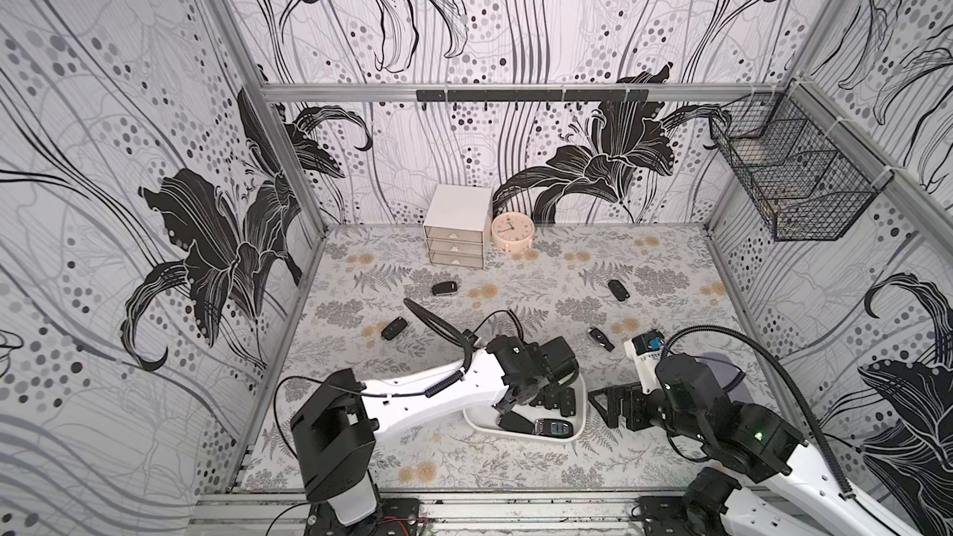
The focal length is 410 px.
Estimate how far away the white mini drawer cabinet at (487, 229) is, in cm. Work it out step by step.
True span ≈ 22.5 cm
Edges: (484, 270), (490, 188)
Span in pixels = √((490 - 484)² + (270 - 188)²) = 82 px
Distance from the camera = focal length × true span / span in pixels = 410 × 22.5 / 82 = 112.5 cm
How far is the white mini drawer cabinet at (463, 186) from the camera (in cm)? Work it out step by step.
True span ≈ 15.3 cm
Edges: (436, 184), (490, 188)
Span in pixels = √((490 - 436)² + (188 - 184)²) = 54 px
Distance from the camera = focal length × true span / span in pixels = 410 × 15.3 / 54 = 116.2 cm
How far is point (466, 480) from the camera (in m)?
0.799
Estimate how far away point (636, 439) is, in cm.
84.5
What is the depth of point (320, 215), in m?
1.229
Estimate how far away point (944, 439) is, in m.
0.622
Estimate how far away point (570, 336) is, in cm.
100.2
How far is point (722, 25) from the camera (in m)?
0.849
